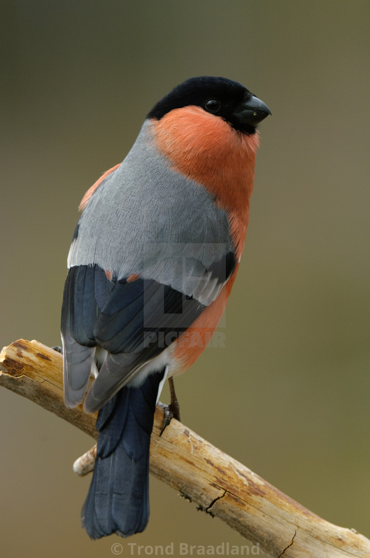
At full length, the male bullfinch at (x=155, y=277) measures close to 0.147 m.
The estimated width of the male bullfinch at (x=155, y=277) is 0.051 m.
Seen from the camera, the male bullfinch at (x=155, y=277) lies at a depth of 0.229 m.
